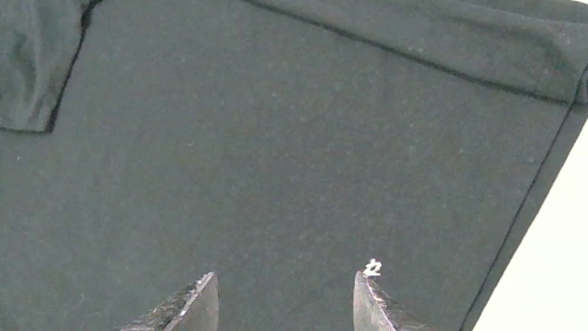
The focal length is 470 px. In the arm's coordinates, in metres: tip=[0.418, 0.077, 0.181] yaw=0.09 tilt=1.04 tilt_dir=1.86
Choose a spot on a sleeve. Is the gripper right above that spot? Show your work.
Sleeve: at (8, 66)
Where the gripper would land: (378, 287)
Offset right in the image ≈ -0.331 m
Offset up in the image ≈ 0.202 m
Image right, in the arm's axes = (cos(yaw), sin(yaw)) = (cos(0.09), sin(0.09)) = (0.996, 0.090)
Image up, in the arm's axes = (-sin(yaw), cos(yaw)) = (-0.090, 0.996)
Move = offset right · image right + offset up · image up = -0.331 · (0.996, 0.090) + 0.202 · (-0.090, 0.996) = (-0.348, 0.171) m
New position = tip + move = (0.418, 0.077) + (-0.348, 0.171) = (0.070, 0.248) m
Length of the move = √((-0.348)² + 0.171²) = 0.388 m
Lined up (within 0.02 m)? 0.388 ≥ 0.02, so no
